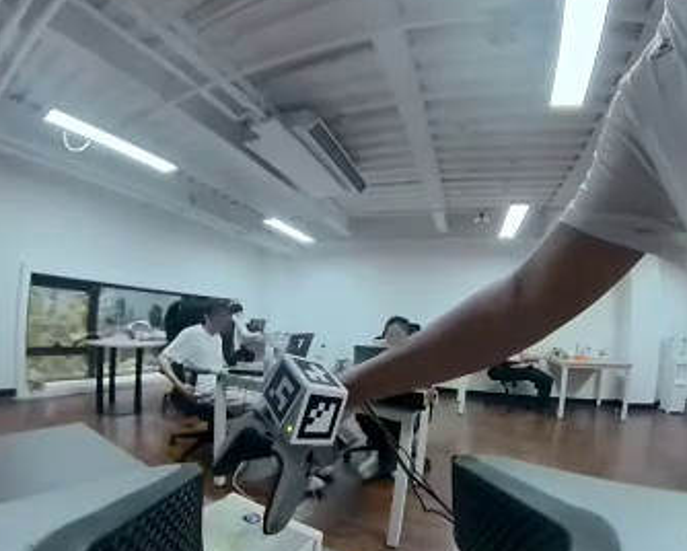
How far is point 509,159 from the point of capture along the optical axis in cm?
299.9

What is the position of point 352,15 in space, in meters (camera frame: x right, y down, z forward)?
(0.080, -1.562, 1.591)

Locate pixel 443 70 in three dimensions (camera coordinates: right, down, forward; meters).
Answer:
(0.720, -1.459, 1.991)

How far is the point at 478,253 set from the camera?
4.429 meters

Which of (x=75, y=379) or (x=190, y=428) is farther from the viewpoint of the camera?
(x=75, y=379)

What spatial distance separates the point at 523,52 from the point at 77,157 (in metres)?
3.742

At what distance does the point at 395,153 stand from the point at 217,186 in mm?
2266

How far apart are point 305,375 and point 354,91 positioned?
8.227 ft

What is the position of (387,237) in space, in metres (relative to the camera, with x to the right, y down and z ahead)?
(0.686, -0.592, 4.802)

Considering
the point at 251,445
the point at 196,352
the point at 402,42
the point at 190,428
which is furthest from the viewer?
the point at 190,428

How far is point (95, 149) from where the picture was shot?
2.461 m

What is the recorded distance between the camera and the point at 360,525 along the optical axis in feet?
4.268

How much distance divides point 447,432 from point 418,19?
3243 mm

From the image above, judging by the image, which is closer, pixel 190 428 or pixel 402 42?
pixel 402 42

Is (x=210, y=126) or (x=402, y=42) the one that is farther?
(x=210, y=126)

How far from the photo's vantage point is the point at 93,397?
259.9cm

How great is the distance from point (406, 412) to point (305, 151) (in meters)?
2.317

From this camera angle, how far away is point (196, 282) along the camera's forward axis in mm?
4242

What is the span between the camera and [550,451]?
7.319ft

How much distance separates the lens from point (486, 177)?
3429 millimetres

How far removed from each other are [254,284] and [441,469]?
164.98 inches

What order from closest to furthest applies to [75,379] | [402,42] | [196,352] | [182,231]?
[402,42] → [196,352] → [75,379] → [182,231]

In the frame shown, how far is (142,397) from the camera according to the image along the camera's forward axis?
2879mm
